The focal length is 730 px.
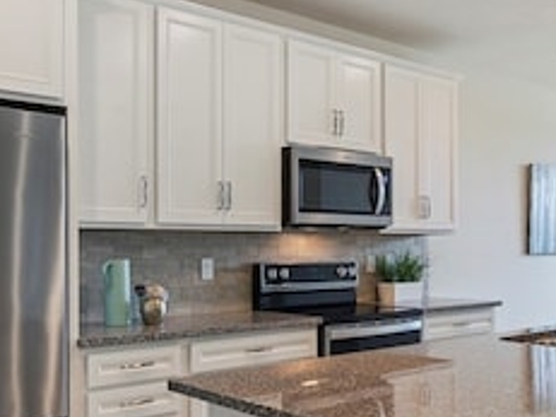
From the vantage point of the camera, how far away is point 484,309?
4565 millimetres

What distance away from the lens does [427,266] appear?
16.7ft

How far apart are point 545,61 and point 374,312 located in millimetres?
2605

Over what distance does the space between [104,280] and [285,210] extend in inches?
39.9

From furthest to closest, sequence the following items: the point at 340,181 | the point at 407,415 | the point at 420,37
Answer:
1. the point at 420,37
2. the point at 340,181
3. the point at 407,415

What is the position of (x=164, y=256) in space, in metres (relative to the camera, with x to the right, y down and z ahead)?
(-0.57, 0.26, 3.81)

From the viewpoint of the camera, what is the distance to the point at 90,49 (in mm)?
3282

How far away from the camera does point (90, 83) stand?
3282 millimetres

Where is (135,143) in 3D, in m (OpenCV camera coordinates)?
(-0.63, -0.28, 3.40)

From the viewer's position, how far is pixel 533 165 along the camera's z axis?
5.97 metres

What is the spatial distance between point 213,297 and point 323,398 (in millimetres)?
2458

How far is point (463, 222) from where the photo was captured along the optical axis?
5.43 metres

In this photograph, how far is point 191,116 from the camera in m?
3.57

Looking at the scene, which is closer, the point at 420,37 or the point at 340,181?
the point at 340,181

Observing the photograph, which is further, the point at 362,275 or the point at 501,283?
the point at 501,283

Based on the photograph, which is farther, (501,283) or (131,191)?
(501,283)

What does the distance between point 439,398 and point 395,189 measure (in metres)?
3.03

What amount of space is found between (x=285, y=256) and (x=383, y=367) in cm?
234

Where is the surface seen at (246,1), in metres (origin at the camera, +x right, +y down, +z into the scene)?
(-0.16, -1.15, 4.28)

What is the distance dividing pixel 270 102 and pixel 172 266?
0.99 m

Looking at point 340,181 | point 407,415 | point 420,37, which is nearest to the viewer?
point 407,415

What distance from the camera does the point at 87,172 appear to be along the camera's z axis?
3.25 meters

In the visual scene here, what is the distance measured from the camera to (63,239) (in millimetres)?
2768
